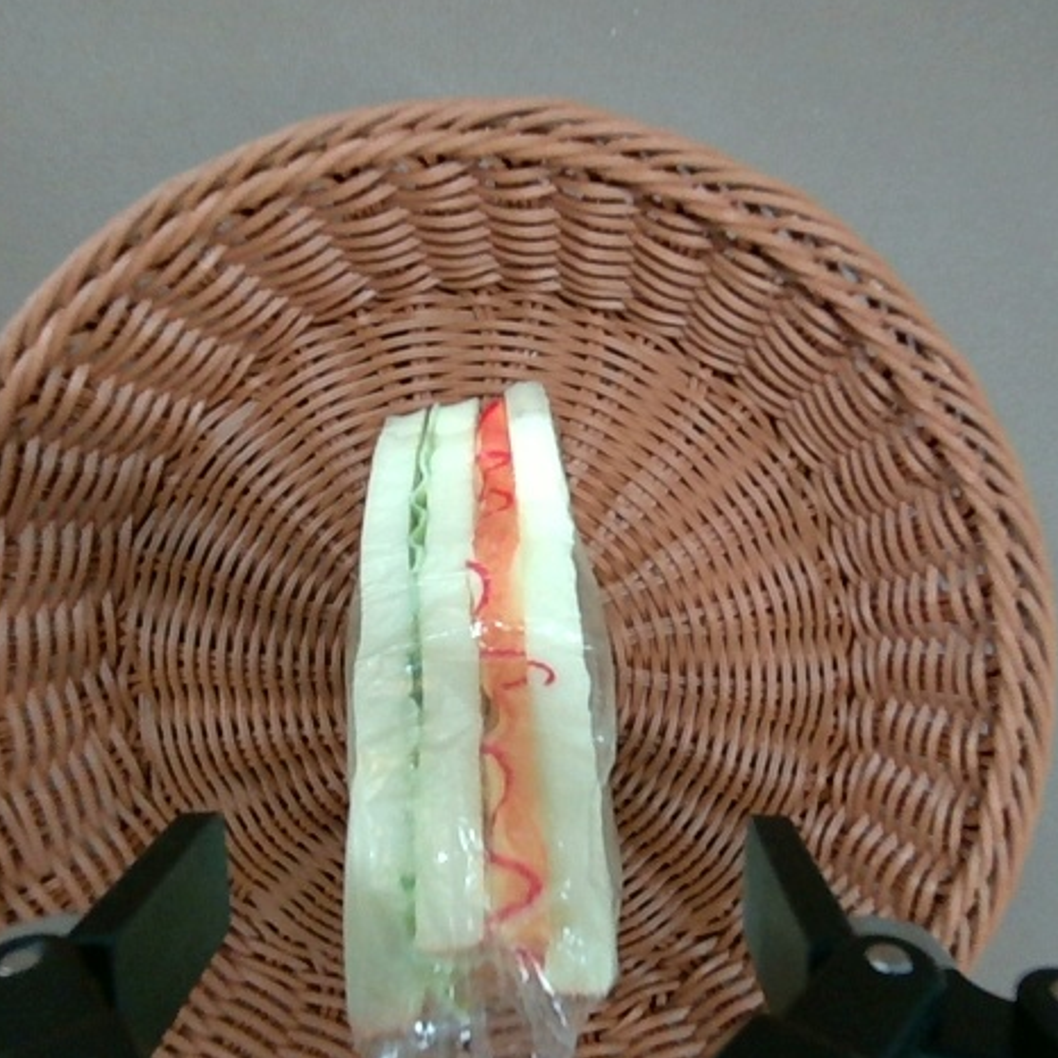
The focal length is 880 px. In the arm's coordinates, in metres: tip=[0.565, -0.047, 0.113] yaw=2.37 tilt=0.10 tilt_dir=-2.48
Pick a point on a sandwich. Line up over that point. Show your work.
Sandwich: pixel (480, 743)
Where the gripper would land: (492, 829)
Offset right in the picture ≈ -0.003 m
Offset up in the picture ≈ 0.014 m
Picture right, in the arm's axes = (cos(yaw), sin(yaw)) = (cos(2.37), sin(2.37)) = (-0.717, 0.697)
Picture up, in the arm's axes = (-sin(yaw), cos(yaw)) = (-0.697, -0.717)
Move = offset right × picture right + offset up × picture up = -0.003 × (-0.717, 0.697) + 0.014 × (-0.697, -0.717) = (-0.008, -0.012) m
Target = tip + move = (0.565, -0.047) + (-0.008, -0.012) = (0.557, -0.059) m
Distance to move = √((-0.008)² + (-0.012)²) = 0.014 m
Lined up before the move (within 0.02 m)? 0.014 < 0.02, so yes
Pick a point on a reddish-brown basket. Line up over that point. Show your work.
Reddish-brown basket: pixel (101, 446)
Where the gripper would land: (492, 829)
Offset right in the picture ≈ -0.110 m
Offset up in the picture ≈ 0.076 m
Picture right, in the arm's axes = (cos(yaw), sin(yaw)) = (cos(2.37), sin(2.37)) = (-0.717, 0.697)
Picture up, in the arm's axes = (-sin(yaw), cos(yaw)) = (-0.697, -0.717)
Move = offset right × picture right + offset up × picture up = -0.110 × (-0.717, 0.697) + 0.076 × (-0.697, -0.717) = (0.026, -0.131) m
Target = tip + move = (0.565, -0.047) + (0.026, -0.131) = (0.591, -0.178) m
Distance to move = √(0.026² + (-0.131)²) = 0.134 m
Lined up before the move (within 0.02 m)? 0.134 ≥ 0.02, so no
